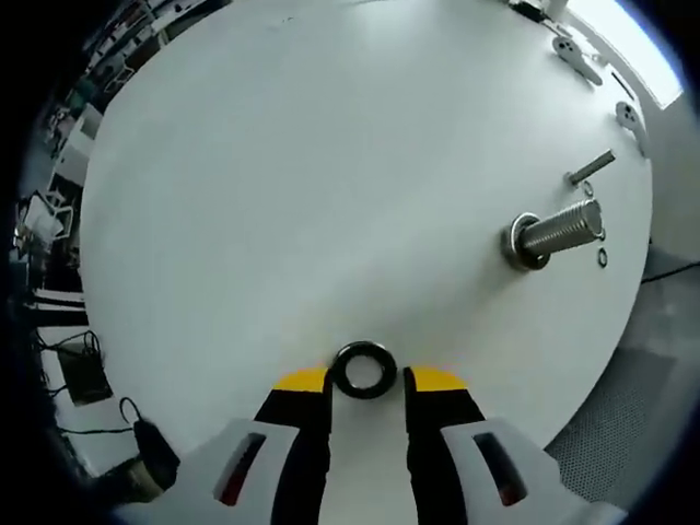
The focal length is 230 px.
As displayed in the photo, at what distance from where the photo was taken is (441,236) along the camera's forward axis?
13.3 centimetres

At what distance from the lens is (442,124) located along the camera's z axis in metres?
0.14

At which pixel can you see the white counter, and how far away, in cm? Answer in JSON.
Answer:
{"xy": [306, 186], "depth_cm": 13.8}

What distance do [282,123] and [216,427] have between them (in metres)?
0.24

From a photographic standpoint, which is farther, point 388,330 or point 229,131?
point 229,131

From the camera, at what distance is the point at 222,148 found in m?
0.14

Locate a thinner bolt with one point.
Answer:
(591, 167)

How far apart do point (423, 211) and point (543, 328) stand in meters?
0.12

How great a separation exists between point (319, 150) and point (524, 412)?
0.24 metres

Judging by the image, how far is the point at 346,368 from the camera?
0.399 feet

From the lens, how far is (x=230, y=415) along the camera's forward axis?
0.394 feet

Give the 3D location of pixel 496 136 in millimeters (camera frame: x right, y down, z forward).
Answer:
(104, -105, 142)

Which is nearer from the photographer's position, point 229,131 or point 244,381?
point 244,381

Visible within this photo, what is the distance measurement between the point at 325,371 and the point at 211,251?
0.11 m

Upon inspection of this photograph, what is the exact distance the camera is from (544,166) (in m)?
0.14

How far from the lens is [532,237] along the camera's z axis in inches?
4.20

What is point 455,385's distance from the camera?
0.08 m

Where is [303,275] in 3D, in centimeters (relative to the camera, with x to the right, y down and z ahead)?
(-3.6, 0.4, 13.1)
